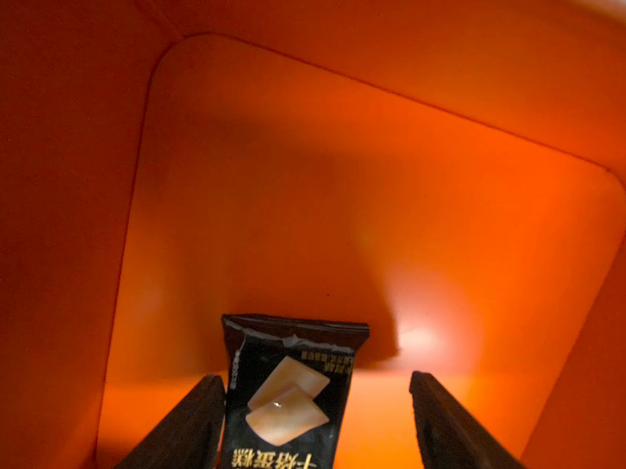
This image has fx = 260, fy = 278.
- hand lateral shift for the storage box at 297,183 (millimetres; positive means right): -5
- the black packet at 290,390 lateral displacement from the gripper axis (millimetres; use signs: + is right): -7
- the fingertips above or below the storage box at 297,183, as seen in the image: below
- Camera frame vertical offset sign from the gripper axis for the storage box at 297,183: up
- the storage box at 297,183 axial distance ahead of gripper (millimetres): 30
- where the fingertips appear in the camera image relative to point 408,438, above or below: above
